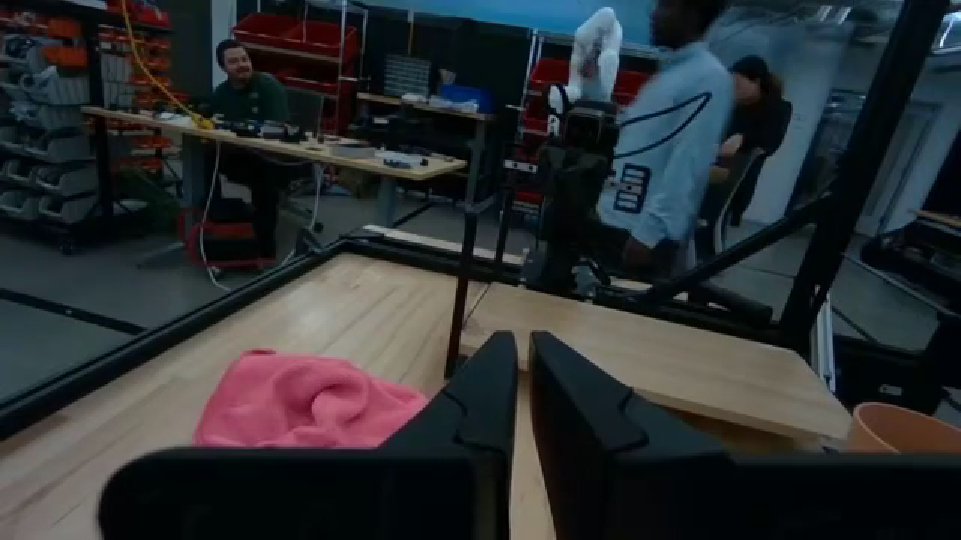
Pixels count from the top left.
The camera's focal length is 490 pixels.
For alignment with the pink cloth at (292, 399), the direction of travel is left.
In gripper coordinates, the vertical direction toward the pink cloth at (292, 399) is down.
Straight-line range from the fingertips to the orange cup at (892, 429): 0.380 metres.
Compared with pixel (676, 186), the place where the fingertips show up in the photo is lower.
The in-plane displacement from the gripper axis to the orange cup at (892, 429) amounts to 0.283 metres right and 0.167 metres down.
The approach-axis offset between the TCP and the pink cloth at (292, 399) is 0.253 metres.
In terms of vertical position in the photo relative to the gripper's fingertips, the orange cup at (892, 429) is further down.
